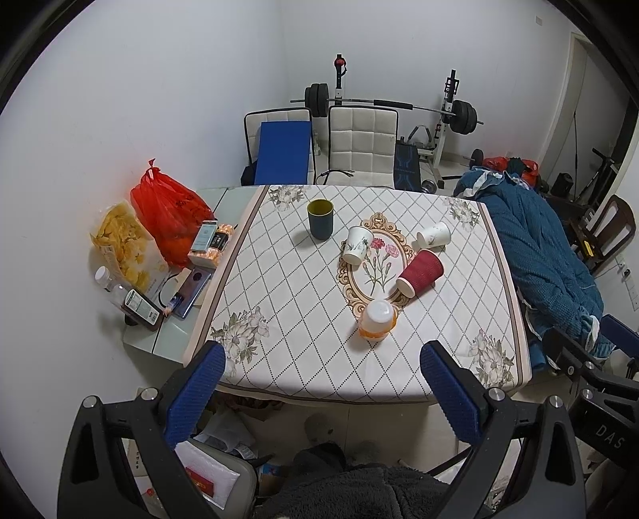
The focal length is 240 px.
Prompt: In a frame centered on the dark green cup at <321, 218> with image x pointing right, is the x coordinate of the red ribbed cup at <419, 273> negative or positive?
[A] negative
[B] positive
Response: [B]

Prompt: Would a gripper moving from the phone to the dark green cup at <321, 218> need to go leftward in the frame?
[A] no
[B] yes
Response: [A]

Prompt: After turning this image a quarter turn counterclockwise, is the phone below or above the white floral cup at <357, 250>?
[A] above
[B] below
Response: [B]

